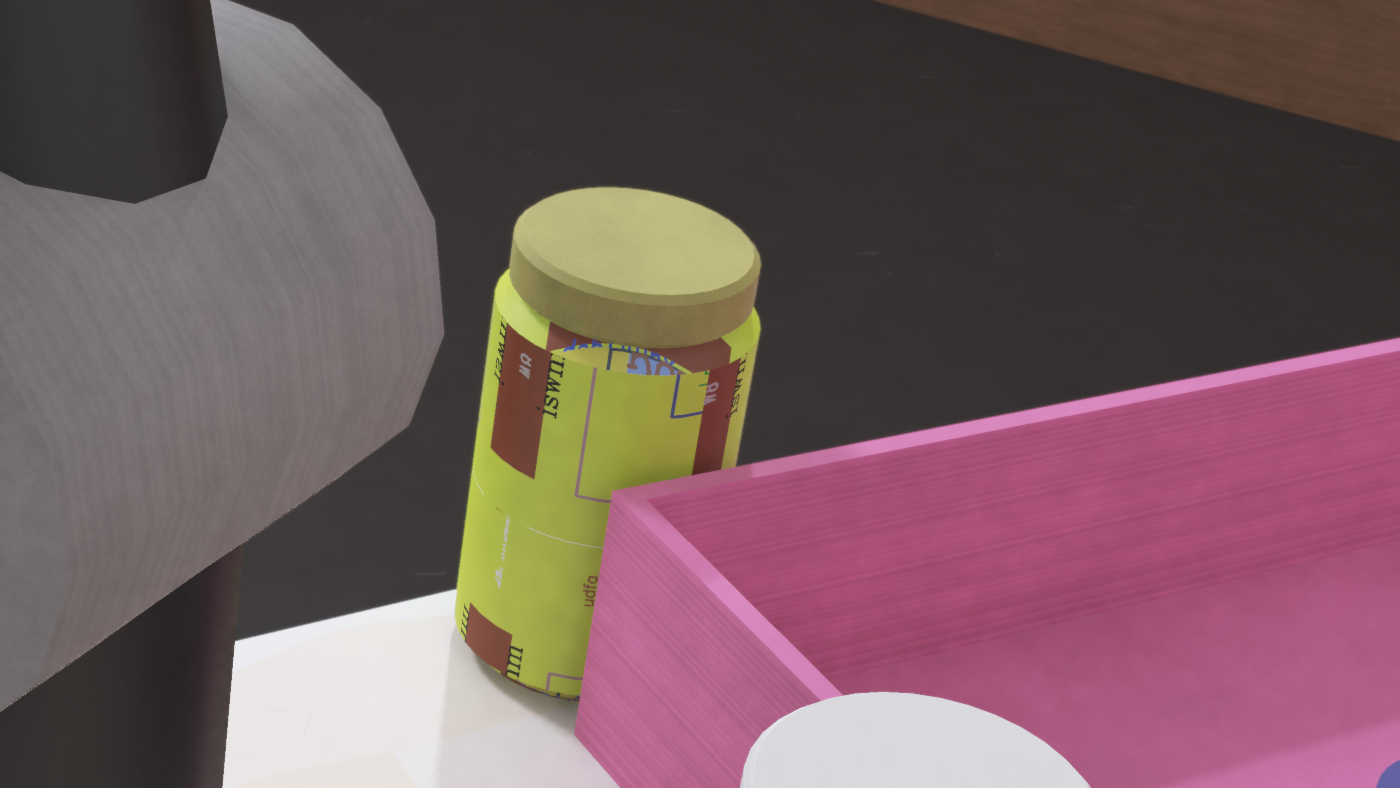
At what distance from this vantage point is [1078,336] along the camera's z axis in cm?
269.8

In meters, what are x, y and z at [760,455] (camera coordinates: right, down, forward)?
(0.051, 0.052, 2.415)

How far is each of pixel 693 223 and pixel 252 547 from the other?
4.881ft

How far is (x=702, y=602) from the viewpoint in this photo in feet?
2.24

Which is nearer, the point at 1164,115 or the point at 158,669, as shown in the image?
the point at 158,669

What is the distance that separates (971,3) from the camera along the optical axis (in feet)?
10.98

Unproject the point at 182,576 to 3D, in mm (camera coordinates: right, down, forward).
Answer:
(-87, 31, 484)

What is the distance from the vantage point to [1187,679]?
80.9 centimetres

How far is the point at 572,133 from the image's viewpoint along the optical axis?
9.608 feet

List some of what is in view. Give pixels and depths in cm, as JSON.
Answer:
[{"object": "jar", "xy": [595, 407], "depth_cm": 71.1}]

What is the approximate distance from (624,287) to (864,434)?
70.06 inches

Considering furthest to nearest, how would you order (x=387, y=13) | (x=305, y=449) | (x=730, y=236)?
1. (x=387, y=13)
2. (x=730, y=236)
3. (x=305, y=449)

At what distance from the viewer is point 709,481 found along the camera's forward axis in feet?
2.37

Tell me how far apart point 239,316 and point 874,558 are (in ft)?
1.06

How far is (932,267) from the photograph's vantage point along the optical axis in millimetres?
2781

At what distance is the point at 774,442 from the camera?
7.998ft

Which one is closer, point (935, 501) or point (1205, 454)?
point (935, 501)

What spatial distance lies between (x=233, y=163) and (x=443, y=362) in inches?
78.45
